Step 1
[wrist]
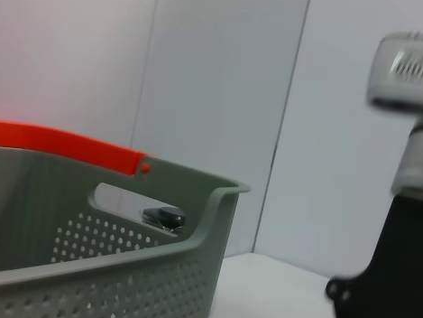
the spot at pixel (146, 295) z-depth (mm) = 336
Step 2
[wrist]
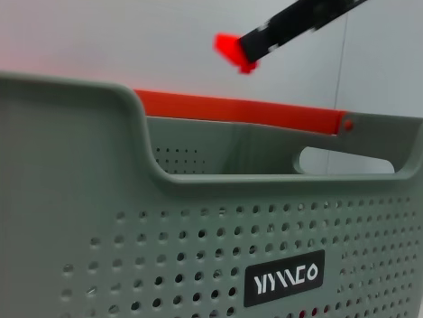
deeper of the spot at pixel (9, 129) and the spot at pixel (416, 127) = spot at pixel (416, 127)
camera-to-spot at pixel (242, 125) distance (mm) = 568
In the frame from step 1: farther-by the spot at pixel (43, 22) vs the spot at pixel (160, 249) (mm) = 219
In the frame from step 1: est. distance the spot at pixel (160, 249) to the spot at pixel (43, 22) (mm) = 316
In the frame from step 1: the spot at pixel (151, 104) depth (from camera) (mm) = 696
